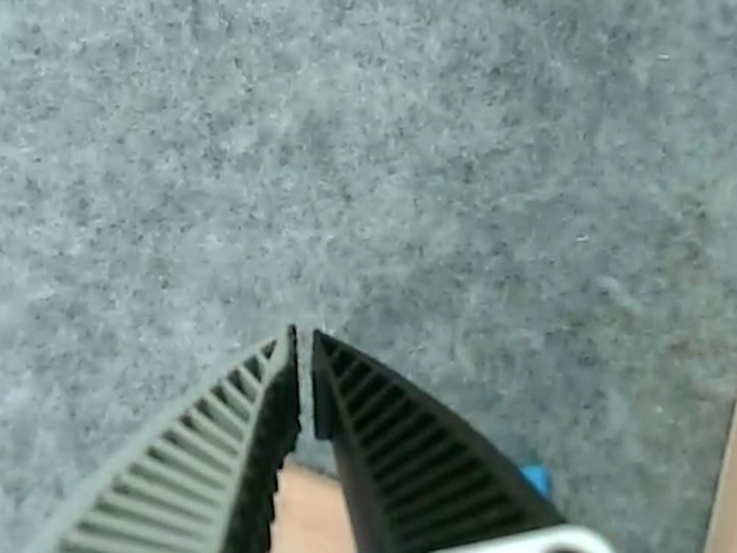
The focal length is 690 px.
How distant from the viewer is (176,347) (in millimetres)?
160

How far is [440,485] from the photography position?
0.295 feet

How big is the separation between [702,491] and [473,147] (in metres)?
0.100

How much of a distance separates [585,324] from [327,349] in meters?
0.073

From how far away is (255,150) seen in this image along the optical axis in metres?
0.163

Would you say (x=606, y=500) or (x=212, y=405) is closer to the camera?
(x=212, y=405)

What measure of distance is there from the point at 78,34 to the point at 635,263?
0.144m

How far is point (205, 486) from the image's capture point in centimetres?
8.8

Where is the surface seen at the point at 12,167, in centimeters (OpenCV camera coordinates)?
(-8.1, -2.5, 15.8)

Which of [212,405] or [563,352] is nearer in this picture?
[212,405]

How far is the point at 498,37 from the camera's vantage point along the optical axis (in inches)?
6.67

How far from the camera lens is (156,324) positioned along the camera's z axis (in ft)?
0.525

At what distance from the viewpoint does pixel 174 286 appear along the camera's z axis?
160mm

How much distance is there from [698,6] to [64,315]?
172mm

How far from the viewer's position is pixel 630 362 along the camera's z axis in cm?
16.8

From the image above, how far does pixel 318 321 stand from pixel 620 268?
7.5cm

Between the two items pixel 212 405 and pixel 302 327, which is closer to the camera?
pixel 212 405

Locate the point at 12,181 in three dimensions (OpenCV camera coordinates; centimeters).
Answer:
(-8.1, -2.2, 15.8)

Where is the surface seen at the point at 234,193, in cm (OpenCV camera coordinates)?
(-3.2, -2.0, 16.3)

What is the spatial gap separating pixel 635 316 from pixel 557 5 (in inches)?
3.13

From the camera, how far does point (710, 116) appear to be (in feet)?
0.566
